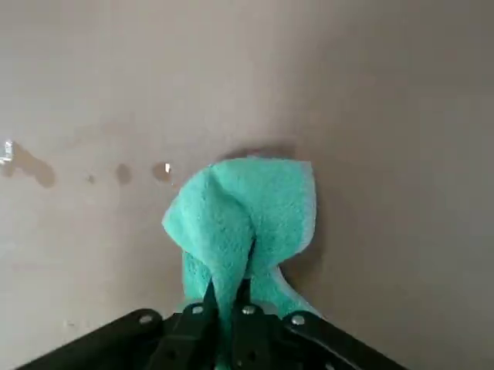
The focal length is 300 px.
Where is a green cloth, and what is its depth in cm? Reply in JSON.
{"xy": [241, 202], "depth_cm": 13.3}
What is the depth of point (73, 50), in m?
0.17
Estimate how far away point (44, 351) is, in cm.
28.3
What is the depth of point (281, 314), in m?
0.14
